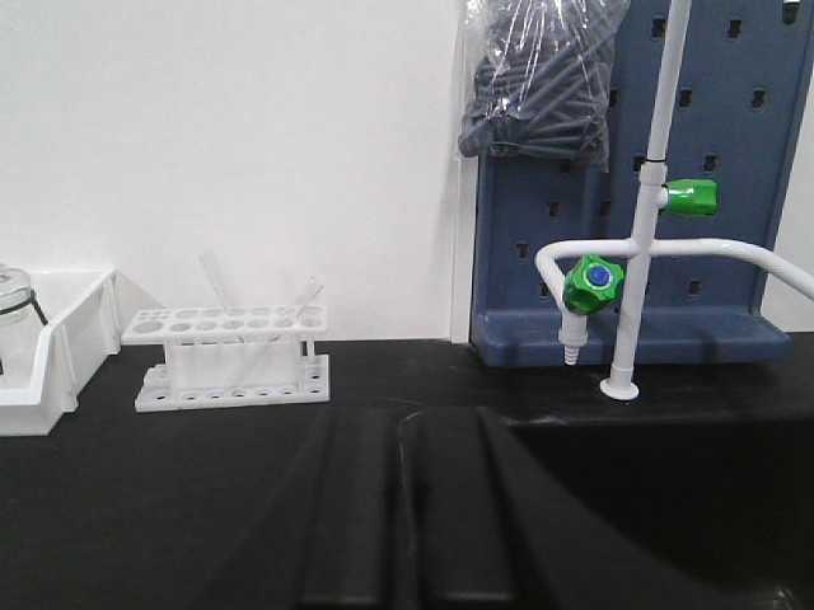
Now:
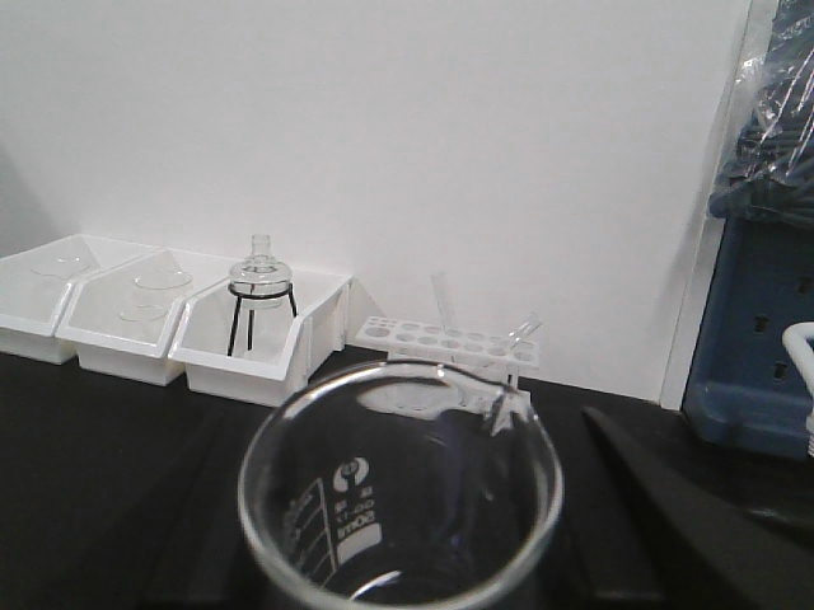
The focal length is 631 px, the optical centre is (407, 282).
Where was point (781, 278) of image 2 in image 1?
[532, 206]
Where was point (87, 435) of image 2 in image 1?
out of view
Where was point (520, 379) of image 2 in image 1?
[316, 343]
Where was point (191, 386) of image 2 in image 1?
out of view
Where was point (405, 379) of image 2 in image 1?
moved
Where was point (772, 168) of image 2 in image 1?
[506, 104]
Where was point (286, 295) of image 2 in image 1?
[29, 305]
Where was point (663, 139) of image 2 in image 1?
[410, 84]
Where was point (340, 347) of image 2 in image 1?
[115, 350]
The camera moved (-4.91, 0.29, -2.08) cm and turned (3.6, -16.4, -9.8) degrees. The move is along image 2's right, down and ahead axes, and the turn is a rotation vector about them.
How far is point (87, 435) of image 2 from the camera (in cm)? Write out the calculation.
In image 1: out of view, so can't triangulate
Estimated depth ≈ 69.8 cm
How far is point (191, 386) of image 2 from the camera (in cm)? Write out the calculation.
In image 1: out of view, so can't triangulate
Estimated depth ≈ 79.9 cm
